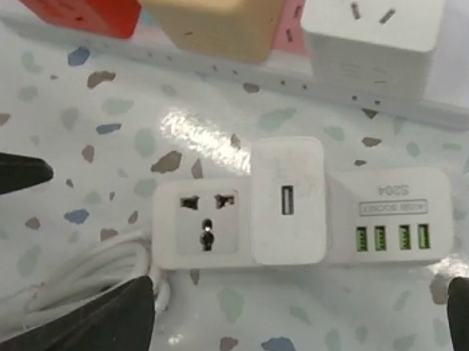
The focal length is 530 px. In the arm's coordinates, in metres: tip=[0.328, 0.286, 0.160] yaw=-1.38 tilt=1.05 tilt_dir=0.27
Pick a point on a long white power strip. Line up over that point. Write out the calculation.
Long white power strip: pixel (461, 40)
Where the gripper would land: (337, 305)
Gap right in the picture ≈ 0.068 m
Gap up in the picture ≈ 0.136 m
Picture right, in the arm's axes = (cos(yaw), sin(yaw)) = (cos(-1.38), sin(-1.38)) = (0.190, -0.982)
Picture up, in the arm's axes = (-sin(yaw), cos(yaw)) = (0.982, 0.190)
Move = gap right × picture right + gap up × picture up = 0.068 × (0.190, -0.982) + 0.136 × (0.982, 0.190) = (0.146, -0.041) m
Target = tip + move = (0.328, 0.286) + (0.146, -0.041) = (0.474, 0.245) m
Distance to move = √(0.146² + (-0.041)²) = 0.152 m
Already lined up (within 0.02 m)? 0.152 ≥ 0.02, so no
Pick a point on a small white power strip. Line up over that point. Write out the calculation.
Small white power strip: pixel (388, 219)
Where the gripper would land: (337, 305)
Gap right in the picture ≈ 0.029 m
Gap up in the picture ≈ 0.042 m
Picture right, in the arm's axes = (cos(yaw), sin(yaw)) = (cos(-1.38), sin(-1.38)) = (0.190, -0.982)
Picture up, in the arm's axes = (-sin(yaw), cos(yaw)) = (0.982, 0.190)
Move = gap right × picture right + gap up × picture up = 0.029 × (0.190, -0.982) + 0.042 × (0.982, 0.190) = (0.047, -0.020) m
Target = tip + move = (0.328, 0.286) + (0.047, -0.020) = (0.375, 0.266) m
Distance to move = √(0.047² + (-0.020)²) = 0.051 m
Already lined up (within 0.02 m)? 0.051 ≥ 0.02, so no
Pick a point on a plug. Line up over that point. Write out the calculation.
Plug: pixel (291, 219)
Where the gripper would land: (337, 305)
Gap right in the picture ≈ -0.012 m
Gap up in the picture ≈ 0.033 m
Picture right, in the arm's axes = (cos(yaw), sin(yaw)) = (cos(-1.38), sin(-1.38)) = (0.190, -0.982)
Picture up, in the arm's axes = (-sin(yaw), cos(yaw)) = (0.982, 0.190)
Move = gap right × picture right + gap up × picture up = -0.012 × (0.190, -0.982) + 0.033 × (0.982, 0.190) = (0.030, 0.018) m
Target = tip + move = (0.328, 0.286) + (0.030, 0.018) = (0.358, 0.304) m
Distance to move = √(0.030² + 0.018²) = 0.035 m
Already lined up (within 0.02 m)? 0.035 ≥ 0.02, so no
